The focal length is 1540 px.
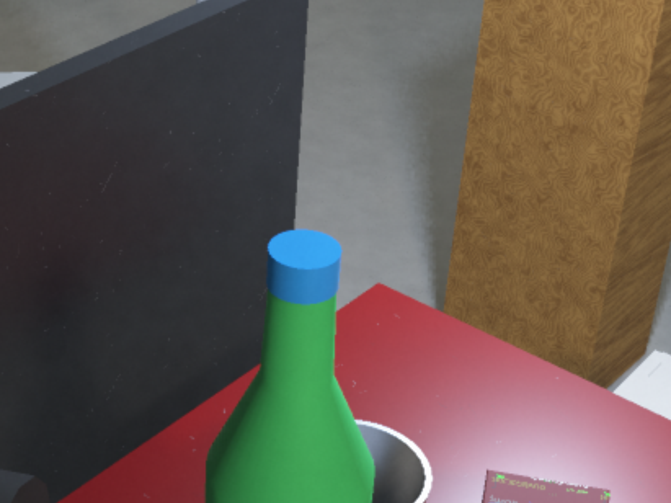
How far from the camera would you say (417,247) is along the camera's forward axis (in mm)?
2831

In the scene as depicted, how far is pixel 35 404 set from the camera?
40.24 inches

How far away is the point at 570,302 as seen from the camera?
236.8cm

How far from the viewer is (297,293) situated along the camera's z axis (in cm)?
61.9

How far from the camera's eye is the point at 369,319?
1.11 m

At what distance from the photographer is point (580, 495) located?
85.3 cm

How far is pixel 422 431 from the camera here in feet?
3.31

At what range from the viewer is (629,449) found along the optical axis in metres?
1.01
